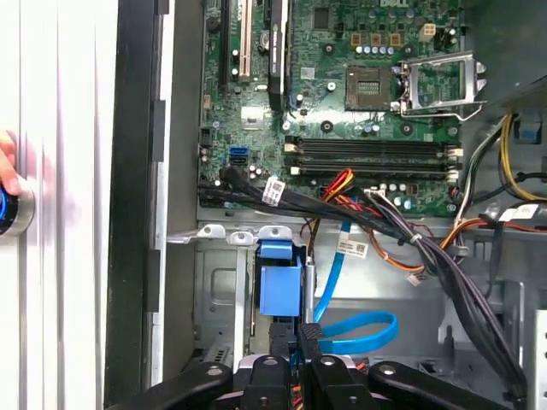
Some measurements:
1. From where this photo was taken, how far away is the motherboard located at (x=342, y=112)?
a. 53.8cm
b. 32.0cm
b
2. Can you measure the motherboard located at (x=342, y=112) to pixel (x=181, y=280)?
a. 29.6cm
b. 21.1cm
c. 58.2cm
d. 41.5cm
b
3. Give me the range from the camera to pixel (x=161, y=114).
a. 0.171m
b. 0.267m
a
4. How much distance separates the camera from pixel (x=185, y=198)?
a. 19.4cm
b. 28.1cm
b
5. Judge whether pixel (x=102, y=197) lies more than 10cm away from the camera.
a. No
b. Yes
b
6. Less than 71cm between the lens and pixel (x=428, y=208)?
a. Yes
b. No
a
